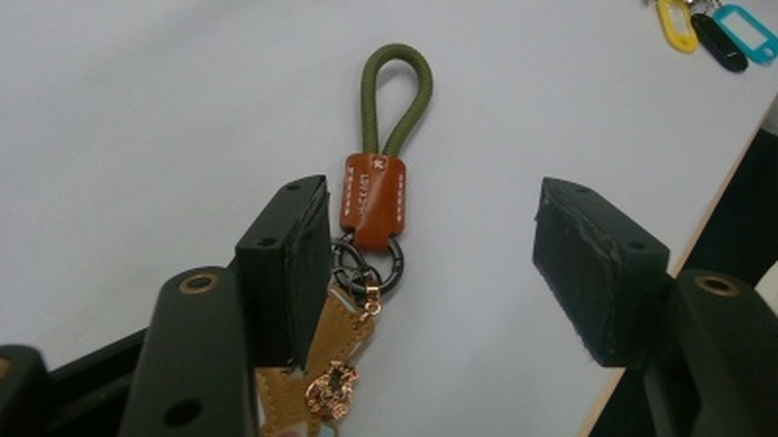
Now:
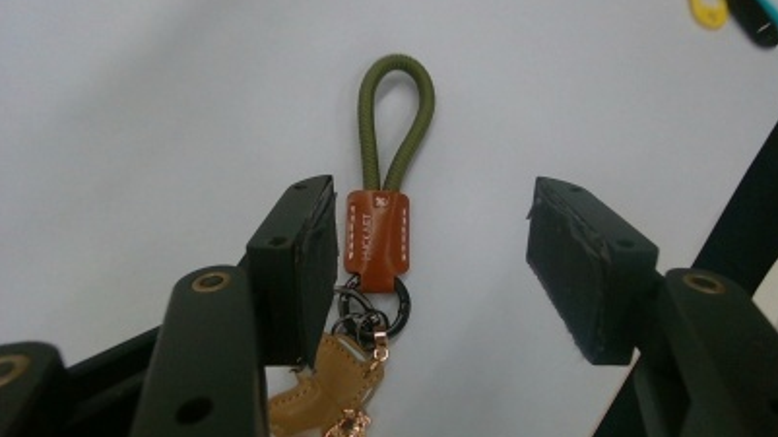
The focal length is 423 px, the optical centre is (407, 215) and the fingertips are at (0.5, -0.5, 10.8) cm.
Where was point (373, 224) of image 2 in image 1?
[370, 184]
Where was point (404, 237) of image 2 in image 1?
[400, 200]
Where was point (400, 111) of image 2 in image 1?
[400, 96]
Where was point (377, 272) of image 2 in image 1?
[372, 230]
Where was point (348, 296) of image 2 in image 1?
[342, 249]
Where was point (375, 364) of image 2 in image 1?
[365, 315]
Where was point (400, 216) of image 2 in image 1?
[397, 181]
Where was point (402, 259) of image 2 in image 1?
[397, 219]
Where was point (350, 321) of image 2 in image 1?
[342, 273]
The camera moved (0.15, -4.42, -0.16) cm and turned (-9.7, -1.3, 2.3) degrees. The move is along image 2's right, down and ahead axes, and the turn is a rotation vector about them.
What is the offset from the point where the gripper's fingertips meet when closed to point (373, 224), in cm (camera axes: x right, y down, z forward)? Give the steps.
Match in image 1: (370, 184)
Lens distortion: small
With the camera's turn undone = (370, 184) rotated by (9.7, 1.3, -2.3) degrees = (376, 112)
Disparity in y = 112 - 224 = -112 px
Pixels from centre = 112 - 215 = -103 px
Depth = (focal length · move down - pixels from centre · move ahead) / disparity = (423 · (-4.42) - (-103) · (-0.16)) / (-112) = (-1869.66 - 16.48) / (-112) = -1886.14 / (-112) = 16.8 cm
Right of the camera = (x - centre x) · depth / focal length = (373 - 407) · 16.8 / 423 = -1.4 cm
Down from the camera = (y - centre y) · depth / focal length = (224 - 215) · 16.8 / 423 = 0.4 cm
Offset = (right, down, depth) - fingertips = (-1.4, 0.4, 16.8) - (0.5, -0.5, 10.8) = (-1.9, 0.9, 6.0) cm
Would the fingertips close on that exact spot? no
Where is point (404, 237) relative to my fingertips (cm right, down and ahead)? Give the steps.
Match in image 1: (400, 200)
Lens distortion: small
With the camera's turn undone = (400, 200) rotated by (9.7, 1.3, -2.3) degrees = (408, 127)
Disparity in y = 127 - 237 = -110 px
Pixels from centre = 127 - 215 = -88 px
Depth = (focal length · move down - pixels from centre · move ahead) / disparity = (423 · (-4.42) - (-88) · (-0.16)) / (-110) = (-1869.66 - 14.08) / (-110) = -1883.74 / (-110) = 17.1 cm
Right of the camera = (x - centre x) · depth / focal length = (404 - 407) · 17.1 / 423 = -0.1 cm
Down from the camera = (y - centre y) · depth / focal length = (237 - 215) · 17.1 / 423 = 0.9 cm
Offset = (right, down, depth) - fingertips = (-0.1, 0.9, 17.1) - (0.5, -0.5, 10.8) = (-0.6, 1.4, 6.3) cm
Would the fingertips close on that exact spot? no
